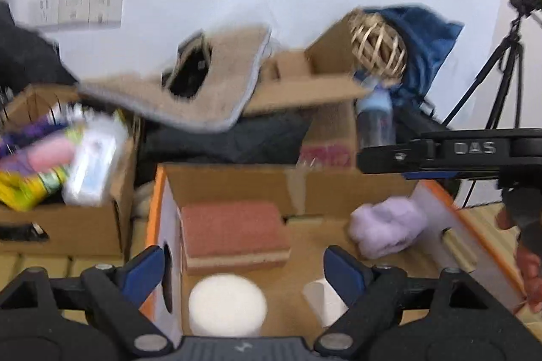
The z-distance from the camera to the open cardboard box at (x=290, y=179) is 0.342 meters.
A grasp on the reddish sponge block at (x=232, y=233) requires a jaw opening of about 0.104 meters.
Depth comparison of the tan fuzzy mat at (x=205, y=86) and the reddish sponge block at (x=232, y=233): the farther is the tan fuzzy mat.
Of the woven wicker ball at (x=377, y=46) and the lilac soft cloth at (x=385, y=227), nearest the camera position is the lilac soft cloth.
